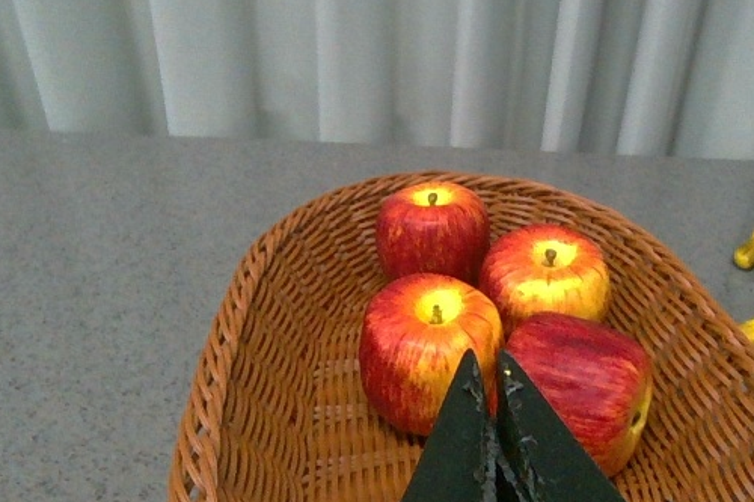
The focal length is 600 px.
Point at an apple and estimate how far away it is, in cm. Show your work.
Position in the image: (424, 320)
Opposite edges: (420, 434), (437, 274)
Size in pixels = sqrt((437 - 420)**2 + (434 - 274)**2) = 161 px
Physical size ~ 7.4 cm
Distance from the camera = focal length * physical size / size in pixels = 600 * 7.4 / 161 = 27.6 cm
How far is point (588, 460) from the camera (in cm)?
7.1
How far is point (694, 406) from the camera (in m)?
0.275
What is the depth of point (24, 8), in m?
0.583
